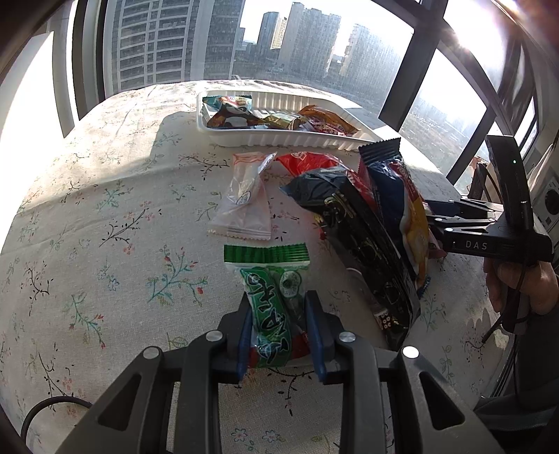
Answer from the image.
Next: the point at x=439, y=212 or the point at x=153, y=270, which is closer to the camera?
It's the point at x=153, y=270.

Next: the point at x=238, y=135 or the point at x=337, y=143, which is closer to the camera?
It's the point at x=238, y=135.

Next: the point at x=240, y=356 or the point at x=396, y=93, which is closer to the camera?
It's the point at x=240, y=356.

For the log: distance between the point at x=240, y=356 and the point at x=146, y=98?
It's about 44.7 centimeters.

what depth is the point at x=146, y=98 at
Close to 28.1 centimeters.

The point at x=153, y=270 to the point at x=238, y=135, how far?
~14.1 centimeters

